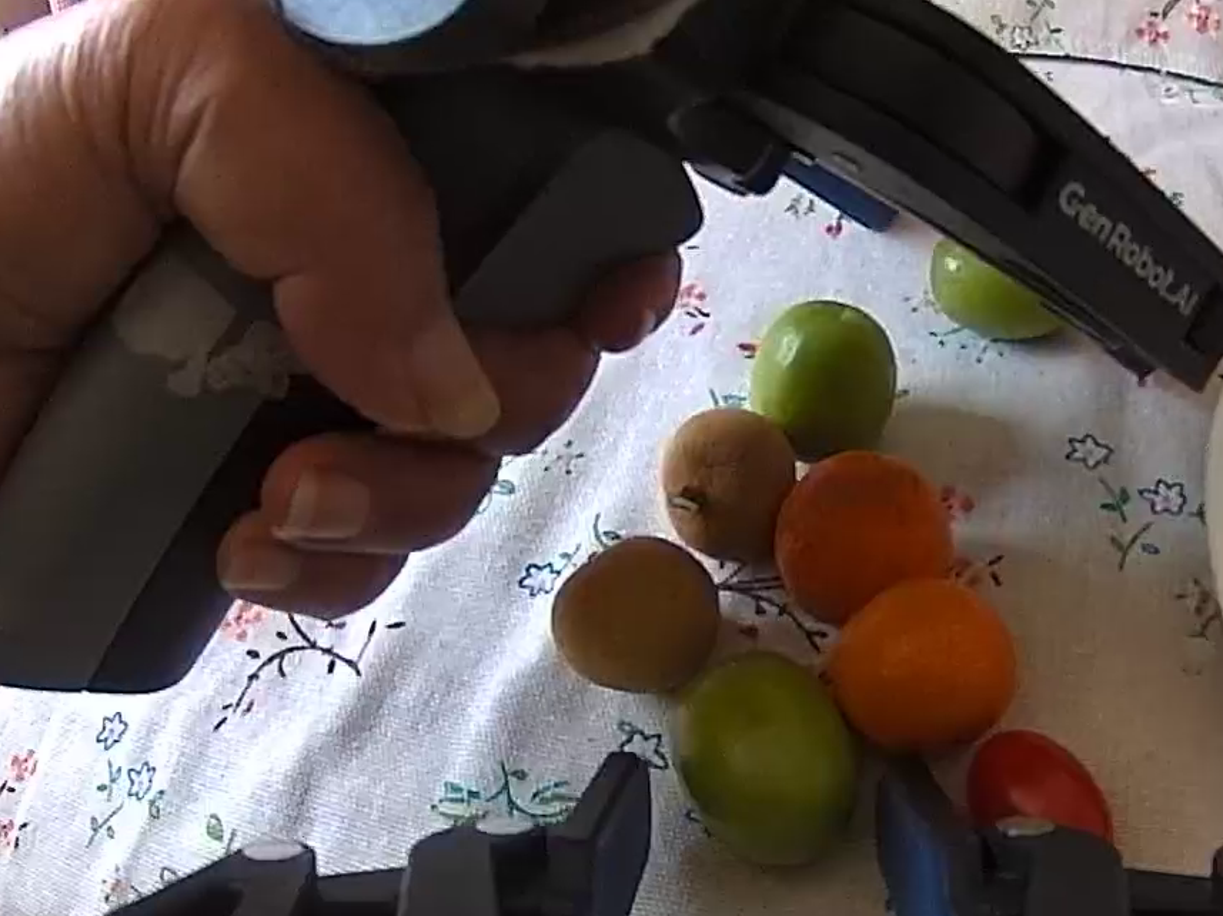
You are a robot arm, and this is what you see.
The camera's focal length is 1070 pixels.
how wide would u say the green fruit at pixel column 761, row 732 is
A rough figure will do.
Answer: roughly 1in
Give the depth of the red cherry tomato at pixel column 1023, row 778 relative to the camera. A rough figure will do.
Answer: roughly 6in
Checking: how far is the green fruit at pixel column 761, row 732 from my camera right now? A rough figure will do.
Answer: roughly 6in
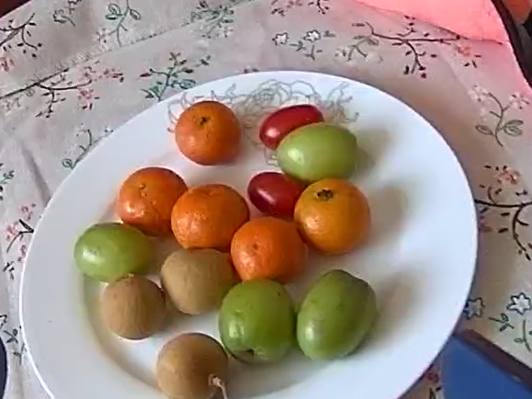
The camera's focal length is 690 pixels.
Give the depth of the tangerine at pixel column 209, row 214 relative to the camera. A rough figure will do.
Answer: roughly 12in
